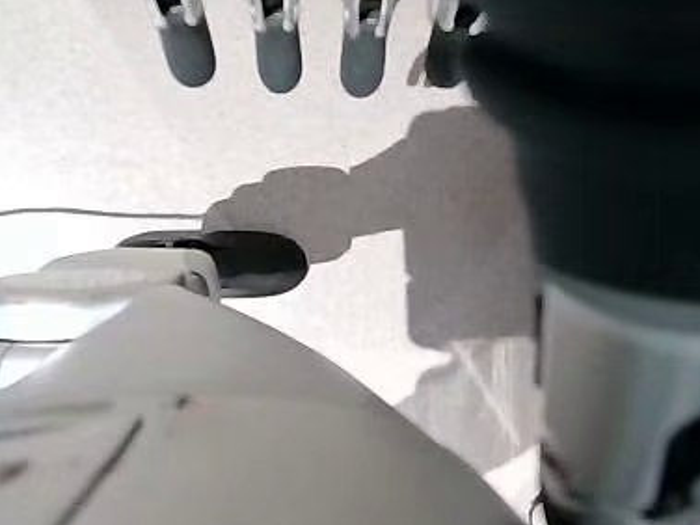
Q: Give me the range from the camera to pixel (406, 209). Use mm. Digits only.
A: 664
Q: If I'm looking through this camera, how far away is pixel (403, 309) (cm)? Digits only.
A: 65.9
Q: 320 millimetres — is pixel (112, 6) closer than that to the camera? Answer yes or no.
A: No.
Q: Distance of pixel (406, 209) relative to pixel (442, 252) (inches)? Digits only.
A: 2.5
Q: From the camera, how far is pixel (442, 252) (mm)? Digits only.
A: 668
